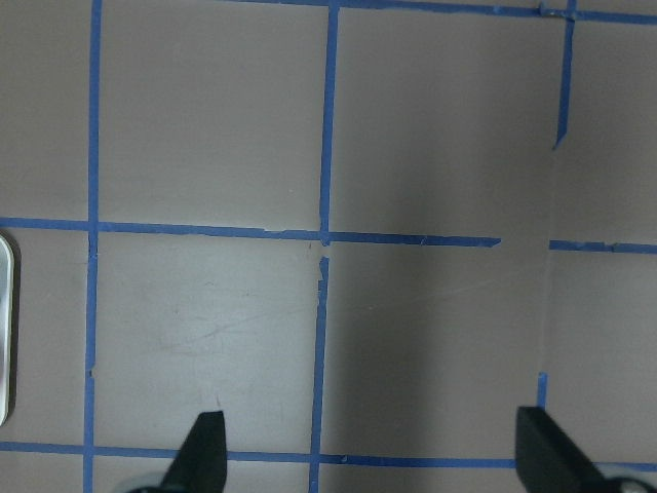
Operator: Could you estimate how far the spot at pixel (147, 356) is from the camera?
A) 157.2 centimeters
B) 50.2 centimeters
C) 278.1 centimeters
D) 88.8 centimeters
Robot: B) 50.2 centimeters
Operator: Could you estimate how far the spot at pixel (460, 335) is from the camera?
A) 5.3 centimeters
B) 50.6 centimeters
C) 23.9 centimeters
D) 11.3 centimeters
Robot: B) 50.6 centimeters
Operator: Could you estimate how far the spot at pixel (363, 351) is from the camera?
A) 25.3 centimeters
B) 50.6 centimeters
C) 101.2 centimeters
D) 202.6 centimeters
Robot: B) 50.6 centimeters
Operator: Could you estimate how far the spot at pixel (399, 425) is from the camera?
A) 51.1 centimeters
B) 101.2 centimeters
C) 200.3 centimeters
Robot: A) 51.1 centimeters
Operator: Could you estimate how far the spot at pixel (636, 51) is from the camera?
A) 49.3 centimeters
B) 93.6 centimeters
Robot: A) 49.3 centimeters
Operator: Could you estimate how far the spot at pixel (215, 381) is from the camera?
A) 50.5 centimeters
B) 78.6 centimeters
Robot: A) 50.5 centimeters
